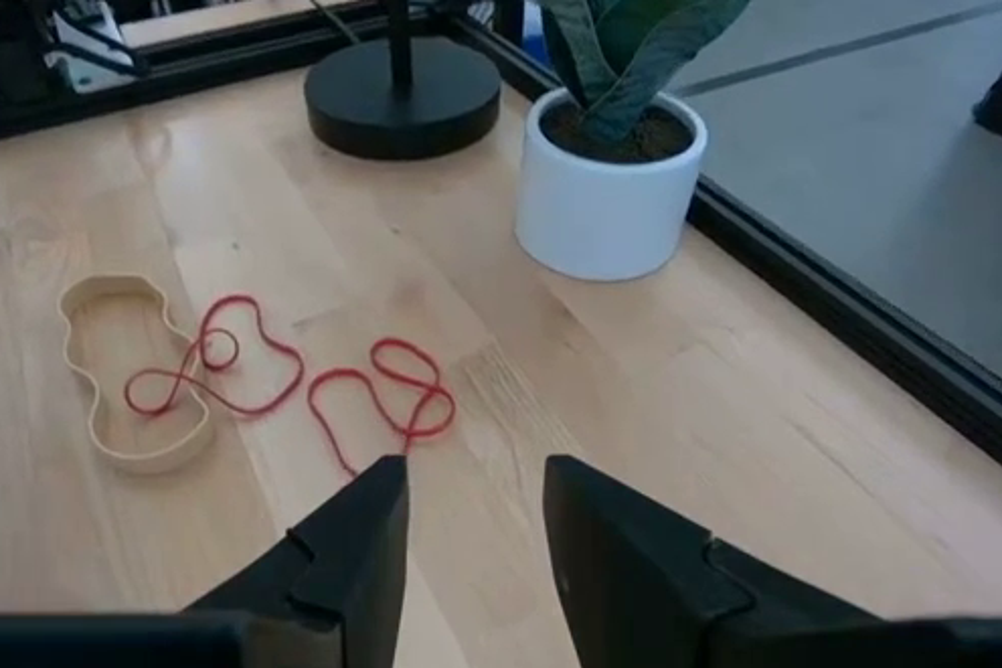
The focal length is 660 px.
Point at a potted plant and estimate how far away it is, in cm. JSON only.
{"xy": [616, 138], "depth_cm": 35.3}
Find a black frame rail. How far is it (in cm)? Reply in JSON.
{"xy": [247, 51], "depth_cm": 56.1}
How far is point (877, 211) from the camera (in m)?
1.78
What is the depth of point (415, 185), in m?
0.45
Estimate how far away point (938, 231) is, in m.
1.71
